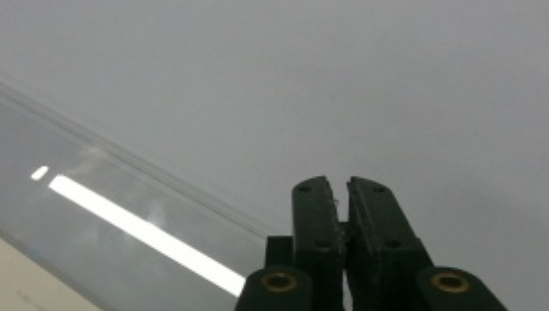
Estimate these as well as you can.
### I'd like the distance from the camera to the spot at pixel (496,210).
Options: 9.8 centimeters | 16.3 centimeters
16.3 centimeters

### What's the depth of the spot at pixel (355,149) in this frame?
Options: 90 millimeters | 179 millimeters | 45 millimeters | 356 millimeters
179 millimeters

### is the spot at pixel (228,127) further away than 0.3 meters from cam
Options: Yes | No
No

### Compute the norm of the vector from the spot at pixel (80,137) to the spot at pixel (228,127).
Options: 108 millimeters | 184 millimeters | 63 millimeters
63 millimeters

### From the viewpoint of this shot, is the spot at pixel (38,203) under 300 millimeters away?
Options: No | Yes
Yes

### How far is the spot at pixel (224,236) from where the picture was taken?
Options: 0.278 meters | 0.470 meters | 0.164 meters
0.164 meters

